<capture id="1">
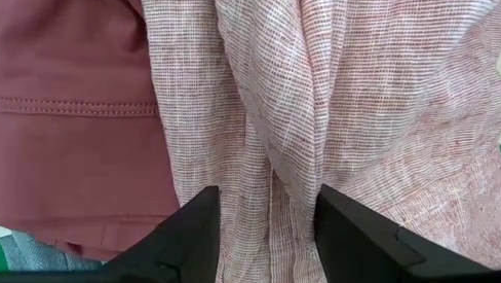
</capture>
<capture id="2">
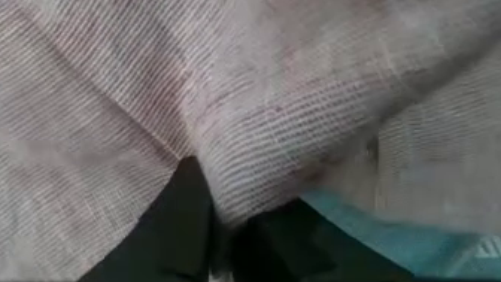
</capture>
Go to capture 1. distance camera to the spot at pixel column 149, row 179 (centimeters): 12.8
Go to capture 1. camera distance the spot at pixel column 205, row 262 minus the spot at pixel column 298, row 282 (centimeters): -4.4
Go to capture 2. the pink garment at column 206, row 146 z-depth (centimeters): 8.4
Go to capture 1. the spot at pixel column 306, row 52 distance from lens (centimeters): 9.6
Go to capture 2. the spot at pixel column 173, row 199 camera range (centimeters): 8.0
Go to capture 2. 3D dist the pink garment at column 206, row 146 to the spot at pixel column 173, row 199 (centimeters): 1.1
